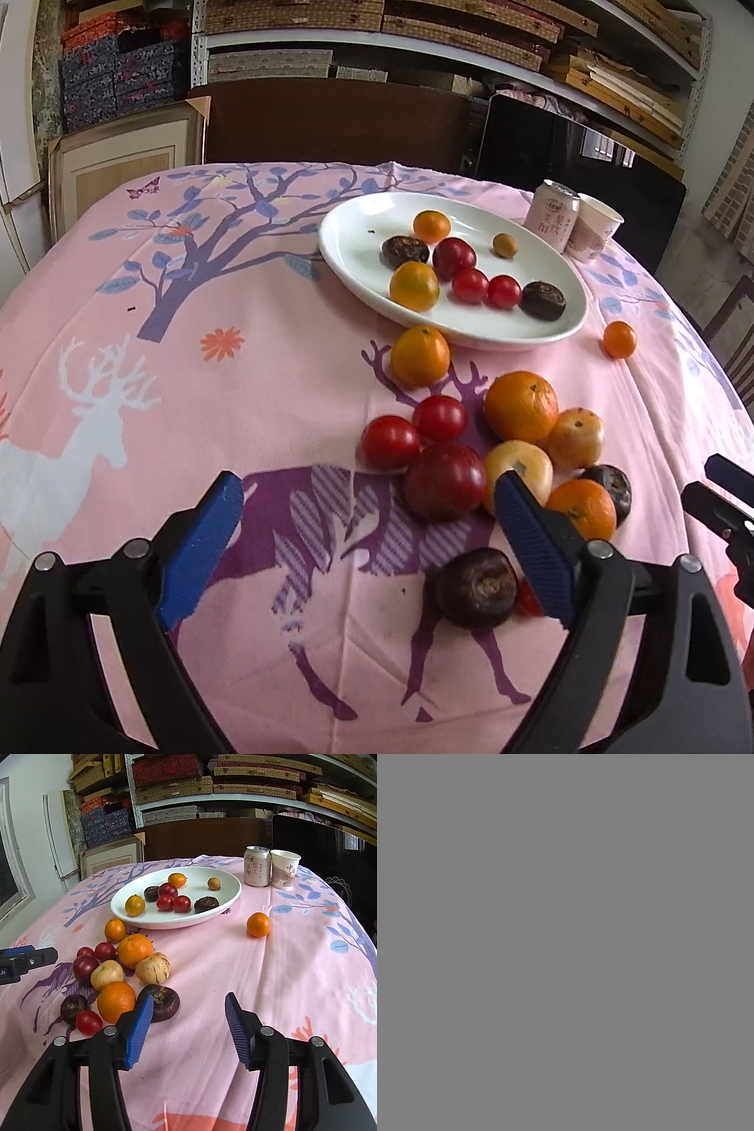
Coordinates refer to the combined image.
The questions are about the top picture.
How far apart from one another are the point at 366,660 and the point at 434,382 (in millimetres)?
160

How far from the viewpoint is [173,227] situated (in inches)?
13.21

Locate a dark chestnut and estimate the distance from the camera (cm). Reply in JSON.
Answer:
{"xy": [477, 587], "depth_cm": 13.6}

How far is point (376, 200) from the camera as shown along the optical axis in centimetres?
36.0

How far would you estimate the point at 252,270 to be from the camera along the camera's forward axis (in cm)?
29.1

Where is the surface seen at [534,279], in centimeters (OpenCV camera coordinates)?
(16.8, -10.4, 34.6)

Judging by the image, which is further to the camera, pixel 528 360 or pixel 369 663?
pixel 528 360

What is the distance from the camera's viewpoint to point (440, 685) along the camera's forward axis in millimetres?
117

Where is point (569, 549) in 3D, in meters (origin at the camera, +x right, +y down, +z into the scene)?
(0.047, 0.041, 0.070)

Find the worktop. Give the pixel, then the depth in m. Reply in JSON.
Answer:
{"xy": [257, 378], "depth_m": 0.217}

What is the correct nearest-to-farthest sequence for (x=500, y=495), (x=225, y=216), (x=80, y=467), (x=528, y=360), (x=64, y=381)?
(x=500, y=495), (x=80, y=467), (x=64, y=381), (x=528, y=360), (x=225, y=216)

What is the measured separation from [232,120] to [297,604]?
1208mm

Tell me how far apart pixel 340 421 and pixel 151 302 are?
19.1cm

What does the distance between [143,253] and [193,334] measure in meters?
0.16

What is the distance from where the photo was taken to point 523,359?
0.27 m

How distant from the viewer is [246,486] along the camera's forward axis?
172 mm

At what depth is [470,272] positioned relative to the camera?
0.28 metres

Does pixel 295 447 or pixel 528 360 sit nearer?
pixel 295 447

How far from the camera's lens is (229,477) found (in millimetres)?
106
